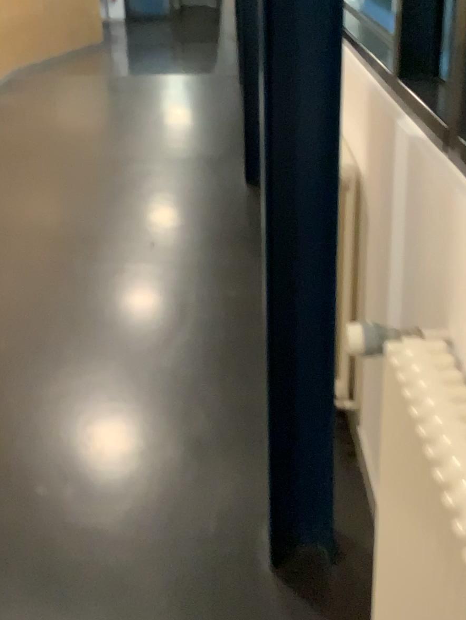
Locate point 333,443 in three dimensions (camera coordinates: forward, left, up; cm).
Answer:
(250, -29, -39)

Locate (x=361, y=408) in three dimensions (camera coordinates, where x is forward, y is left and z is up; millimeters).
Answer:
(2172, -328, -250)

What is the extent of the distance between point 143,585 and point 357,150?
1.13 m

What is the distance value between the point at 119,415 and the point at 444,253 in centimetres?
155

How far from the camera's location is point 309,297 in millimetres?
1801

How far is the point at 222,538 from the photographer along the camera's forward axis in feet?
7.20

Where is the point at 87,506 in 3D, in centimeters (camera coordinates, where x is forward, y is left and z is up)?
(234, 39, -53)

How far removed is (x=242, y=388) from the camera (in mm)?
2871

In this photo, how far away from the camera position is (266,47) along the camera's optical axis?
1657mm

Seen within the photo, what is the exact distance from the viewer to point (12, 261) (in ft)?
13.1

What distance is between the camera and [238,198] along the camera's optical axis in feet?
15.2

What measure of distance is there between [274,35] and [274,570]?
1.25 m

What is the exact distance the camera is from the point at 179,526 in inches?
88.4

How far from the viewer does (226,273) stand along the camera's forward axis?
3.77 meters

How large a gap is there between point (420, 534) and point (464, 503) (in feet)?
0.62

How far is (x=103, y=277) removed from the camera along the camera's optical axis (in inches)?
149
